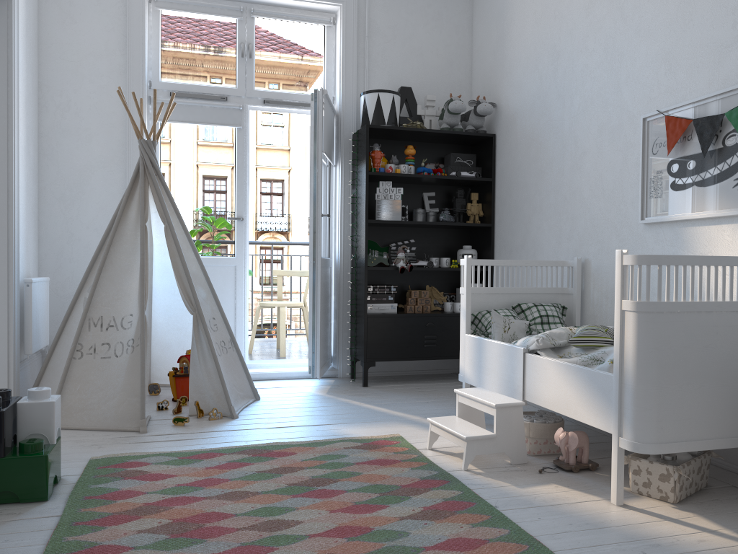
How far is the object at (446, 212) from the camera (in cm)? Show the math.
Endpoints: (426, 214), (466, 215)
True span ~ 27.9 cm
Apparent span = sqrt((466 - 426)**2 + (215 - 214)**2) = 40 px
Focal length ~ 640 px
Depth = focal length * true span / apparent span = 640 * 27.9 / 40 = 446.4 cm
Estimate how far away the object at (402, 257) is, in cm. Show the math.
Endpoints: (402, 245), (402, 273)
True span ~ 18.3 cm
Apparent span = 273 - 245 = 28 px
Depth = focal length * true span / apparent span = 640 * 18.3 / 28 = 418.3 cm
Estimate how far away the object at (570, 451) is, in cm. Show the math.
Endpoints: (575, 431), (575, 472)
True span ~ 16.0 cm
Apparent span = 472 - 431 = 41 px
Depth = focal length * true span / apparent span = 640 * 16.0 / 41 = 249.8 cm
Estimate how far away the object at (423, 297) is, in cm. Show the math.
Endpoints: (406, 299), (446, 299)
True span ~ 28.1 cm
Apparent span = 446 - 406 = 40 px
Depth = focal length * true span / apparent span = 640 * 28.1 / 40 = 449.6 cm
